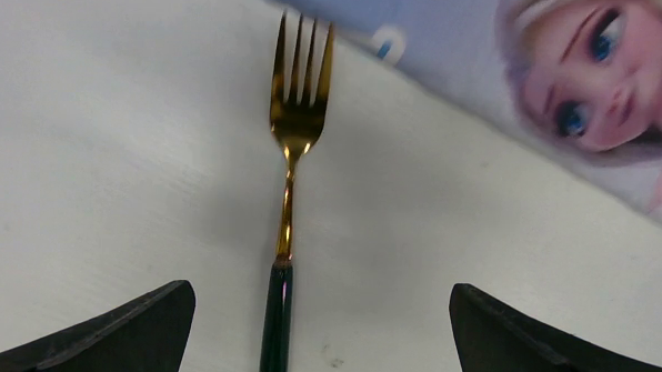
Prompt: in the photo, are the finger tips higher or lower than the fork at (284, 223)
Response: Lower.

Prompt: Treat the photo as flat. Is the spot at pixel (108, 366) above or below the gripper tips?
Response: Below.

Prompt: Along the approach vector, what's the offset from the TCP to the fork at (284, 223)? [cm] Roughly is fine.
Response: 5 centimeters.

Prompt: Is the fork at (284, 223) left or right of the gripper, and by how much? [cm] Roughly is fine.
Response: 2 centimeters to the left.

